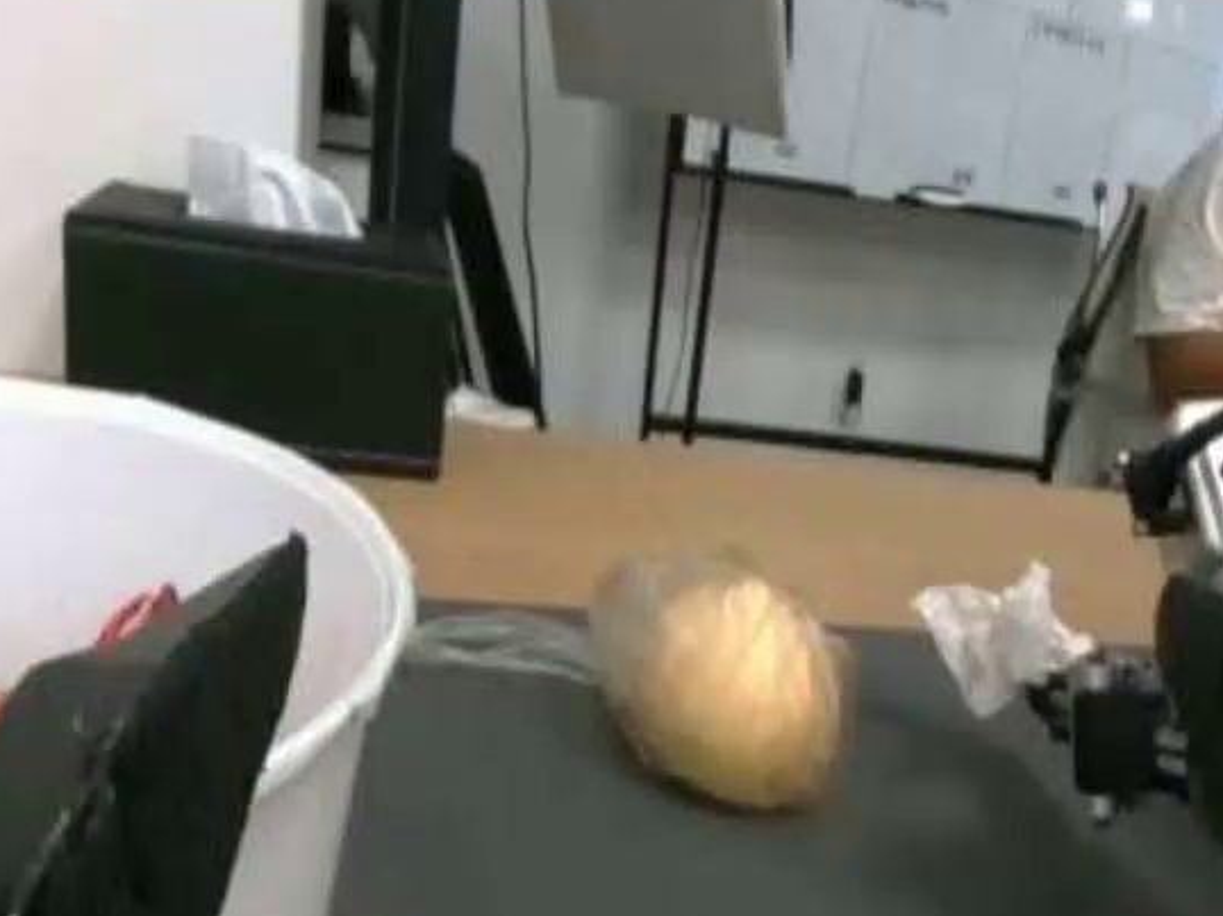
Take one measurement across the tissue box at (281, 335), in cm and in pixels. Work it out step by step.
Physical size ~ 20.1 cm
Edge pixels: (67, 293), (450, 368)
Size in the image = sqrt((450 - 67)**2 + (368 - 293)**2) = 390 px
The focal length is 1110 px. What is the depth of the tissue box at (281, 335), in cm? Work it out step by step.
Distance from the camera = focal length * physical size / size in the image = 1110 * 20.1 / 390 = 57.2 cm
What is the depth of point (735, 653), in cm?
39.4
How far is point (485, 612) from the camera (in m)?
0.507
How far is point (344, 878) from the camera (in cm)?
34.4
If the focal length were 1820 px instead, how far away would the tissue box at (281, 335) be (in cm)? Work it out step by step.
Distance from the camera = focal length * physical size / size in the image = 1820 * 20.1 / 390 = 93.8 cm
